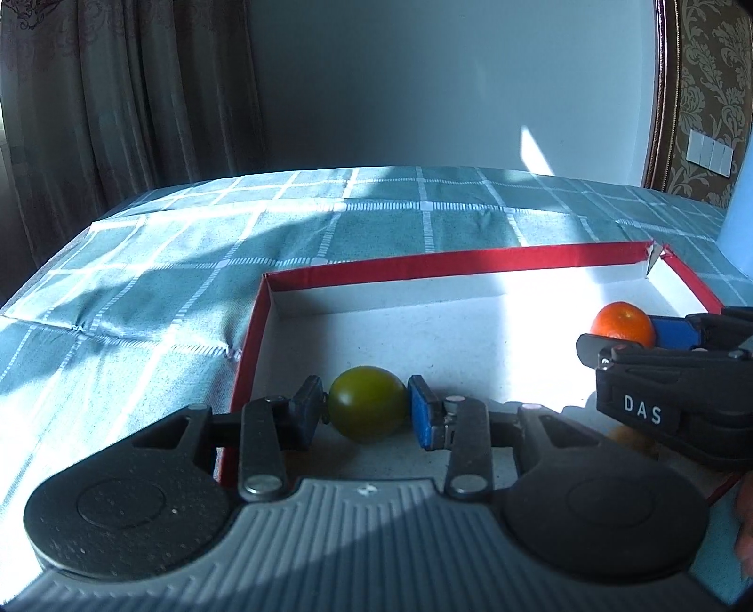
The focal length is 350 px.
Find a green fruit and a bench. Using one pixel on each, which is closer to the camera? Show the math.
Green fruit: at (367, 405), depth ≈ 13.1 cm
Bench: at (141, 264), depth ≈ 30.7 cm
Depths: 13.1 < 30.7
Closer: green fruit
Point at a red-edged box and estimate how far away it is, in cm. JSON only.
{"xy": [424, 264], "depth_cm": 22.1}
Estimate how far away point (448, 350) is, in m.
0.198
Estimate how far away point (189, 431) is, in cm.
7.7
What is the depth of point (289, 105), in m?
1.030
